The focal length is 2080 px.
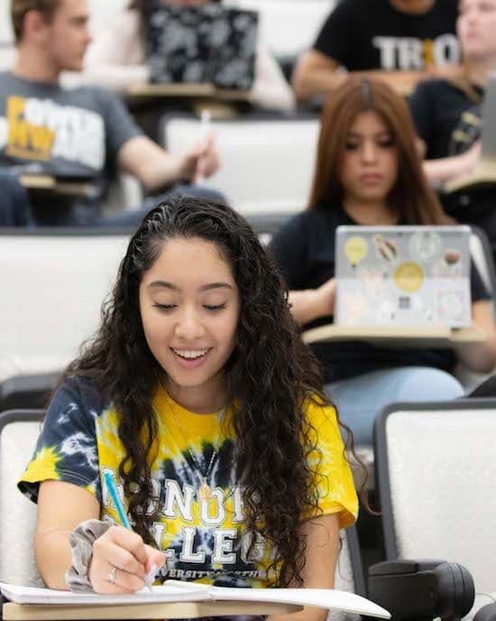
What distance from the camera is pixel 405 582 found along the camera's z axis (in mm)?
3258

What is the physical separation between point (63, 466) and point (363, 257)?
1723 mm

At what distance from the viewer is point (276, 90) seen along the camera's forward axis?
8458 millimetres

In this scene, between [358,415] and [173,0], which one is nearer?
[358,415]

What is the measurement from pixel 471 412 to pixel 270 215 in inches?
82.4

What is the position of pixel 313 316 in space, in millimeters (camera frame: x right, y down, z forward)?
(154, 14, 4907)

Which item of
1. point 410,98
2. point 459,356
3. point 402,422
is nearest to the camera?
point 402,422

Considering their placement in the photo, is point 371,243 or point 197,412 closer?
point 197,412

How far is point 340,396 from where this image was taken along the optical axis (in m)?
4.95

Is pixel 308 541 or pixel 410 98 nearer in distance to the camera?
pixel 308 541

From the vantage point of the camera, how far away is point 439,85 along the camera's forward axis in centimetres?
702

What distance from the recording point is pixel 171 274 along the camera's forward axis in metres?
3.28

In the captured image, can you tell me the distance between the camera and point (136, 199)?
7439 millimetres

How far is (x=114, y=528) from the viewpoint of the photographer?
278 centimetres

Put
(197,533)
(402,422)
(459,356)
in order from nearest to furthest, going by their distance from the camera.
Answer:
(197,533), (402,422), (459,356)

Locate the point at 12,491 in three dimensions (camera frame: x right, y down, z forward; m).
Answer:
(-0.43, 0.33, 3.82)

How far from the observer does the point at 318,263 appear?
17.2ft

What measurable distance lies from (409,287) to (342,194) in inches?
23.8

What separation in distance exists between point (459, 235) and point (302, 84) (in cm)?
356

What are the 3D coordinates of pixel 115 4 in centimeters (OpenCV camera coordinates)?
(-65, -151, 1026)

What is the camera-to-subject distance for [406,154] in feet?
17.5

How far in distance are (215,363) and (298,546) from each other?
32 centimetres

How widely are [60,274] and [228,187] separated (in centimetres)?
200
